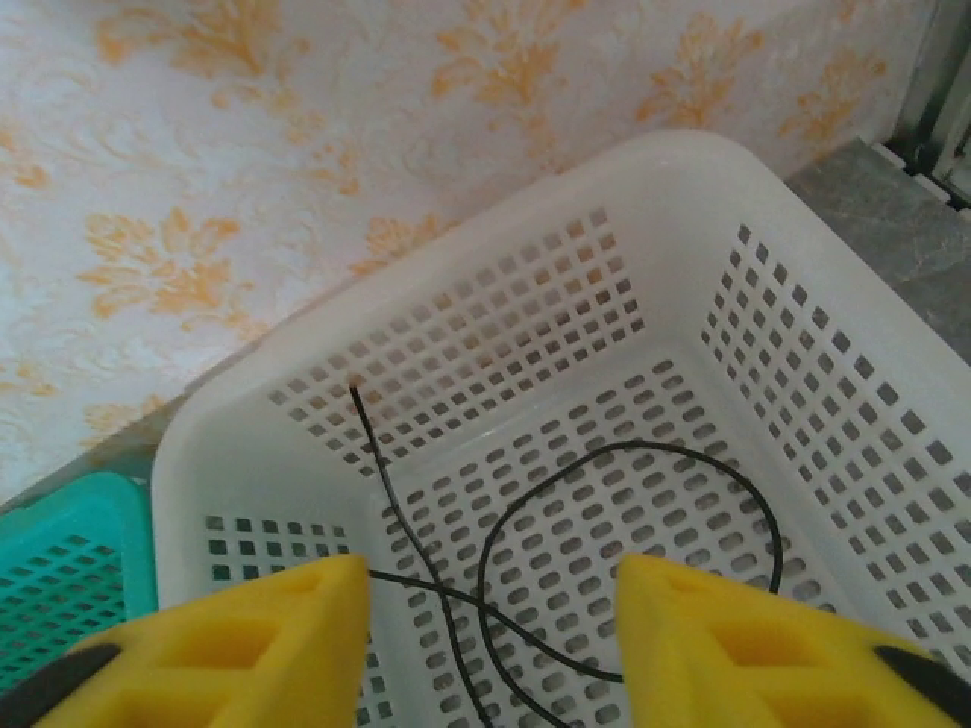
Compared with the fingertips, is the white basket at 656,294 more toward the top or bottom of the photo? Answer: top
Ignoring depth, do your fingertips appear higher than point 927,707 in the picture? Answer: yes
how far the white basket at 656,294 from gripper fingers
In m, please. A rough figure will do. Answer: 0.21
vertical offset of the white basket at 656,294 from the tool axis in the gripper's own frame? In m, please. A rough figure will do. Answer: down: 0.02
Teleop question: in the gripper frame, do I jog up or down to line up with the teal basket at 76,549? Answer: down
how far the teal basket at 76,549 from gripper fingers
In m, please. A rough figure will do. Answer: 0.26
